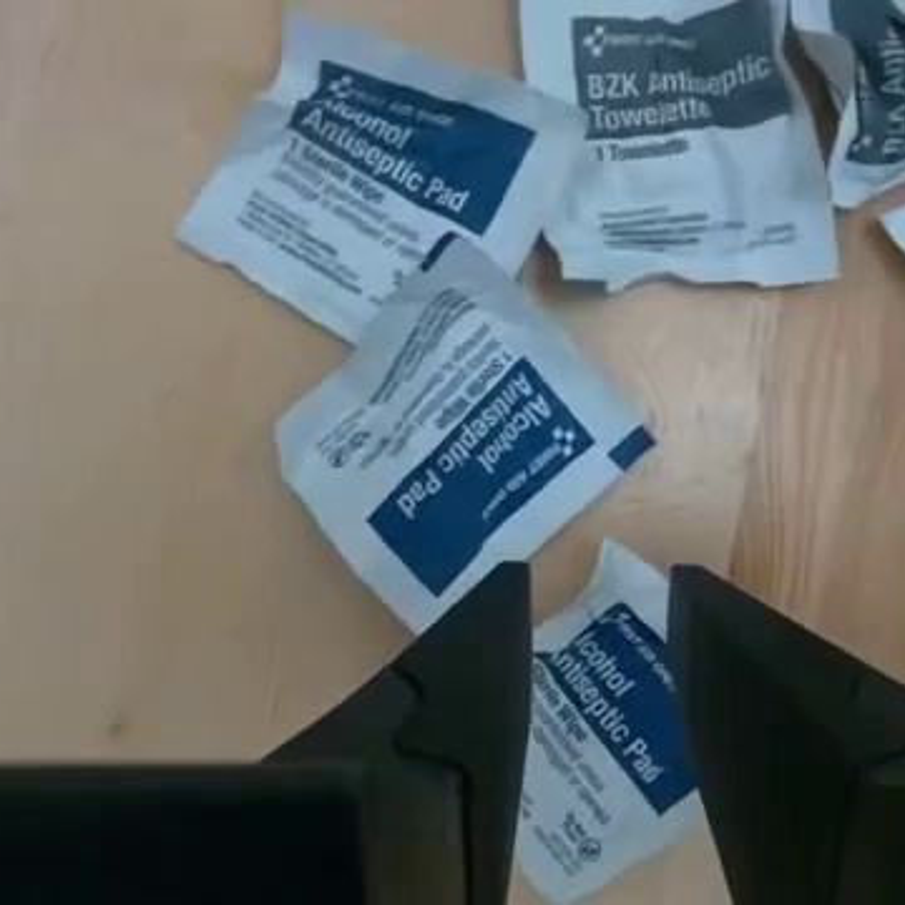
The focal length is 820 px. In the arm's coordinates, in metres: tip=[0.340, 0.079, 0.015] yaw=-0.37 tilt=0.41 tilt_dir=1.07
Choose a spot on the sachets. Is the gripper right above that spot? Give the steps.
Sachets: at (461, 453)
Where the gripper would land: (579, 573)
Gap right in the picture ≈ -0.019 m
Gap up in the picture ≈ 0.019 m
Picture right, in the arm's axes = (cos(yaw), sin(yaw)) = (cos(-0.37), sin(-0.37)) = (0.932, -0.362)
Picture up, in the arm's axes = (-sin(yaw), cos(yaw)) = (0.362, 0.932)
Move = gap right · picture right + gap up · picture up = -0.019 · (0.932, -0.362) + 0.019 · (0.362, 0.932) = (-0.011, 0.025) m
Target = tip + move = (0.340, 0.079) + (-0.011, 0.025) = (0.329, 0.104) m
Distance to move = √((-0.011)² + 0.025²) = 0.027 m
Lined up (within 0.02 m)? 0.027 ≥ 0.02, so no
